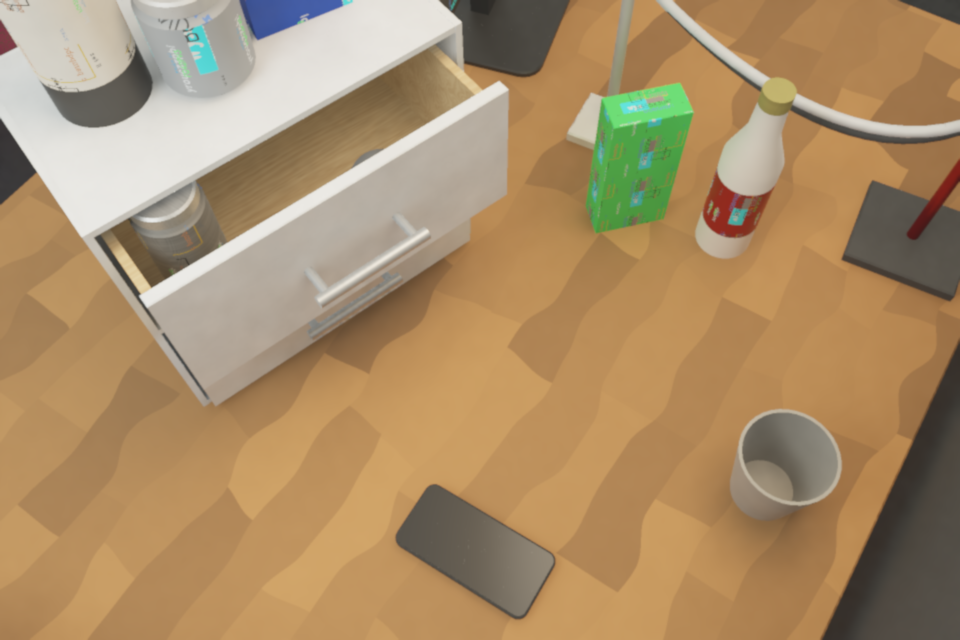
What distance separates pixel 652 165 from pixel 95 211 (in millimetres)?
533

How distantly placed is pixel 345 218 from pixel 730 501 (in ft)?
1.491

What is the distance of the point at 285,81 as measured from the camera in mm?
714

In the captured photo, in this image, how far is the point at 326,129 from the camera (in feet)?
2.889

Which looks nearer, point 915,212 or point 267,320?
point 267,320

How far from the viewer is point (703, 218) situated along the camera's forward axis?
3.175 ft

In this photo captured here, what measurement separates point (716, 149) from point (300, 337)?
0.532 m

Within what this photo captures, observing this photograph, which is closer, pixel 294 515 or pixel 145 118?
pixel 145 118

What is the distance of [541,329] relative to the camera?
3.122ft

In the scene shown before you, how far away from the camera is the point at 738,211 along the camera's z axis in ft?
2.999

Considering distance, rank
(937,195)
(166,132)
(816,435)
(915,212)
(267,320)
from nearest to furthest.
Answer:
1. (166,132)
2. (267,320)
3. (816,435)
4. (937,195)
5. (915,212)

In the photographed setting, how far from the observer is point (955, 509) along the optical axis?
0.729 m

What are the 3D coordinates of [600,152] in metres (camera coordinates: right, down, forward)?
(0.123, -0.170, 0.916)

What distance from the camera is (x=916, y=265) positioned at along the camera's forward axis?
965mm

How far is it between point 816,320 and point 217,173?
629 millimetres

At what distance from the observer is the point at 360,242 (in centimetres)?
74.1

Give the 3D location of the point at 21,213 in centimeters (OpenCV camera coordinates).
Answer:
(-52.7, -12.2, 103.5)
